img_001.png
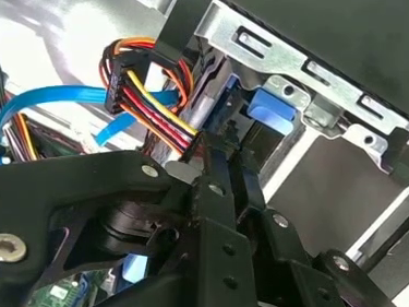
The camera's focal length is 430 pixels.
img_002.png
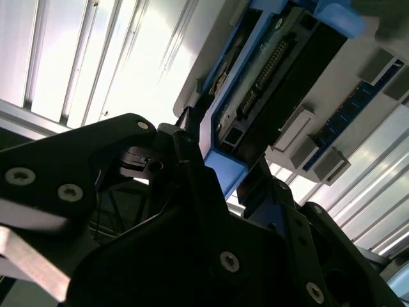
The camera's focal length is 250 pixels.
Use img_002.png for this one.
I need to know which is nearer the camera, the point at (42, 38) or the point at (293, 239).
point at (293, 239)
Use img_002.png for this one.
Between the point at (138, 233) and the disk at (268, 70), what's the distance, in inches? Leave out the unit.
3.2
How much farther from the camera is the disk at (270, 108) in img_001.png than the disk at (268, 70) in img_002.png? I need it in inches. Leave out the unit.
1.8
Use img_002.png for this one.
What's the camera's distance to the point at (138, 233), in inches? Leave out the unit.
2.7
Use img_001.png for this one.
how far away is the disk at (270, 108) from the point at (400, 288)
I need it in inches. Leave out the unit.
3.6
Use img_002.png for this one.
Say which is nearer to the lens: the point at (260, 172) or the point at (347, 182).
point at (260, 172)
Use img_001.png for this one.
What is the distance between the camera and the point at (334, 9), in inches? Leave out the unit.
5.0
